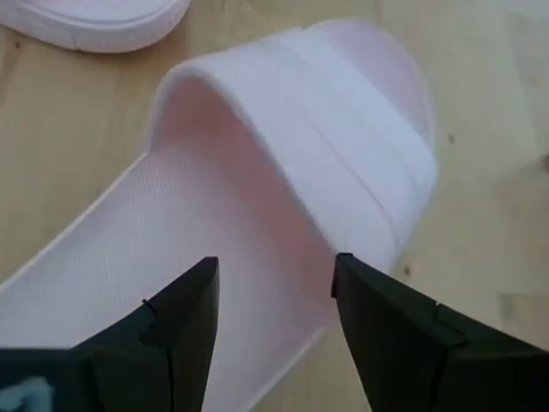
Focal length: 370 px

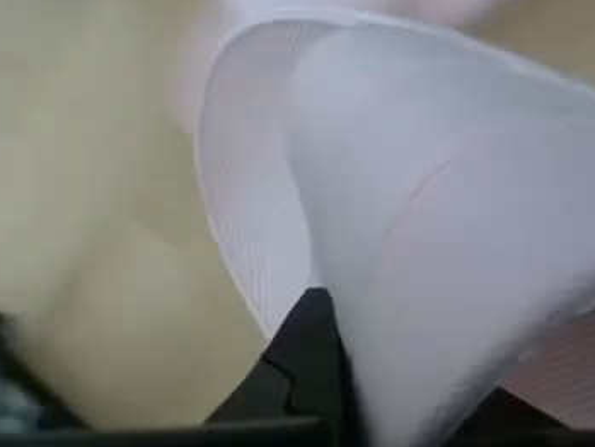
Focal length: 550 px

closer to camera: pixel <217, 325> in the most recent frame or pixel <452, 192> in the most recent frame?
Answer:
pixel <452, 192> in the most recent frame
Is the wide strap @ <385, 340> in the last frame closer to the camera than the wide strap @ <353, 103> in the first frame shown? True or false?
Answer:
true
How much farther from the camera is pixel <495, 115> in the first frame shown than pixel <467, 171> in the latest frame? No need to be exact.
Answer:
14 cm
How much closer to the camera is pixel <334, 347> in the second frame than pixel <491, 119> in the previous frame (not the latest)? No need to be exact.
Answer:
14 cm
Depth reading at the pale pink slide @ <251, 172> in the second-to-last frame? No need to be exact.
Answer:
15 cm
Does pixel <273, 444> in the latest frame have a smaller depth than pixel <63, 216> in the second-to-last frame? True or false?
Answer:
true
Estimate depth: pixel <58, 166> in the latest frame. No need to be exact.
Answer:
35 cm
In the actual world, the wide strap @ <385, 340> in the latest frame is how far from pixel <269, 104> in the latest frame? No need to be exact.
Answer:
10 cm
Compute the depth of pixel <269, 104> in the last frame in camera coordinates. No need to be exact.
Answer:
16 cm
